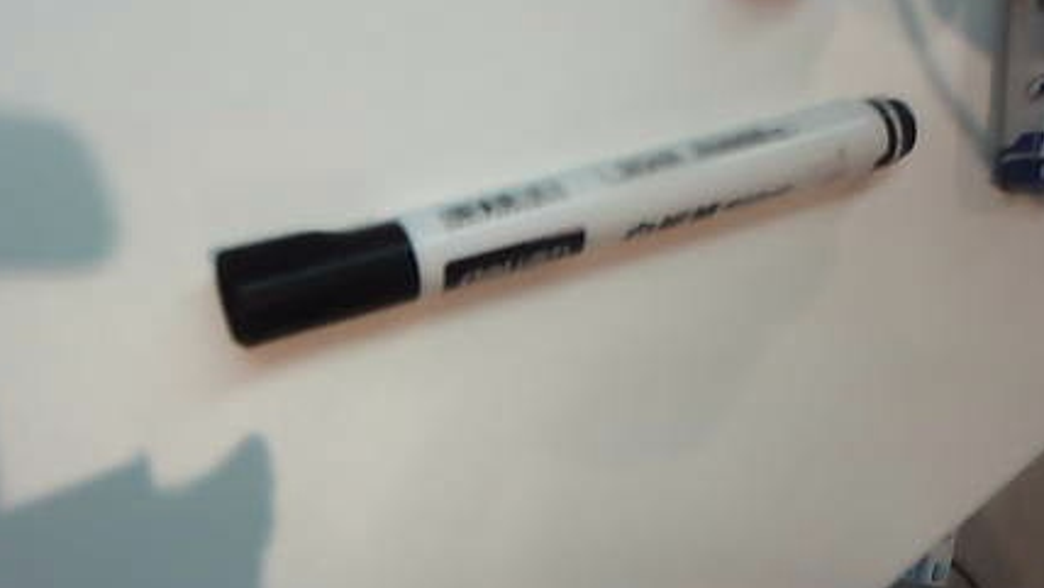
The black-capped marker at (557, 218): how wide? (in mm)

15 mm

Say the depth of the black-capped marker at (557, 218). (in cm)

19.5 cm

